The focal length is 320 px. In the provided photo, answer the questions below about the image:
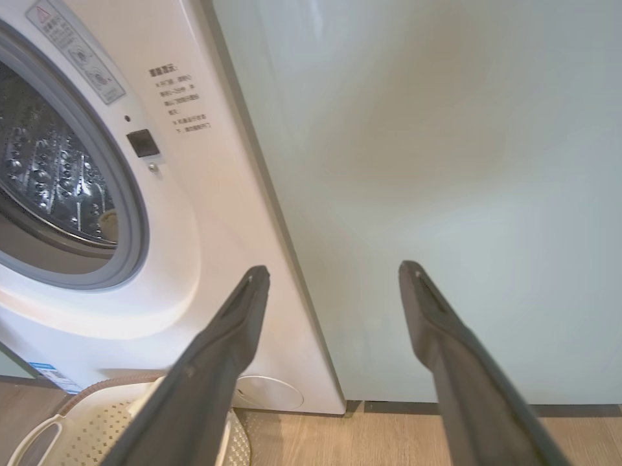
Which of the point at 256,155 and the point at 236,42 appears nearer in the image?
the point at 236,42

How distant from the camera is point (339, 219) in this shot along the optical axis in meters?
0.272

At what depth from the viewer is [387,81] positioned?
0.659ft

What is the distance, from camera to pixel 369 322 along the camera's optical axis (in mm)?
346

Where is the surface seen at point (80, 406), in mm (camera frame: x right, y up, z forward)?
(-361, -271, 507)

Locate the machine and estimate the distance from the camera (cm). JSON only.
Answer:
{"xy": [214, 194], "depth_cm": 28.0}

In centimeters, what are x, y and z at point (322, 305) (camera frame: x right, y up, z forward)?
(1.2, -7.9, 34.3)

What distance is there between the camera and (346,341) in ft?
1.225

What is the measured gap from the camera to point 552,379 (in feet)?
1.151

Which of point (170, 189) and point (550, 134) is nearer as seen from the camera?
point (550, 134)

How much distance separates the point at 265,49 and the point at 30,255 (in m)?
0.458

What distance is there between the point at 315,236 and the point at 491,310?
0.624ft

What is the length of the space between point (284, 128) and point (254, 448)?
0.514 metres

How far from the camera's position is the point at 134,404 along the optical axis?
530 mm

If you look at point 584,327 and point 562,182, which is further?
point 584,327

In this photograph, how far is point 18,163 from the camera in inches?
18.81

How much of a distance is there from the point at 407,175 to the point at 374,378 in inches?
11.56

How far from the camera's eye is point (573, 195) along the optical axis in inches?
8.62
